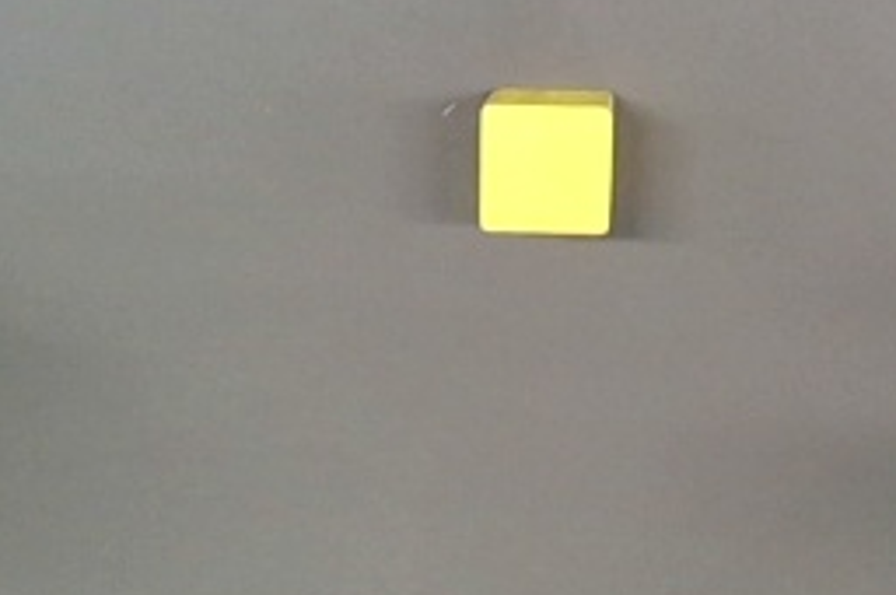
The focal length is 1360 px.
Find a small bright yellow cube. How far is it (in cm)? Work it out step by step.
Position in the image: (544, 141)
Opposite edges: (544, 231), (549, 91)
Span in the image = sqrt((549 - 544)^2 + (231 - 91)^2) = 140 px
Real span ≈ 5.3 cm
Distance = focal length * real span / span in the image = 1360 * 5.3 / 140 = 51.5 cm
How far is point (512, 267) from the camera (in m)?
0.575
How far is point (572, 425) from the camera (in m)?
0.588
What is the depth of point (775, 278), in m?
0.573
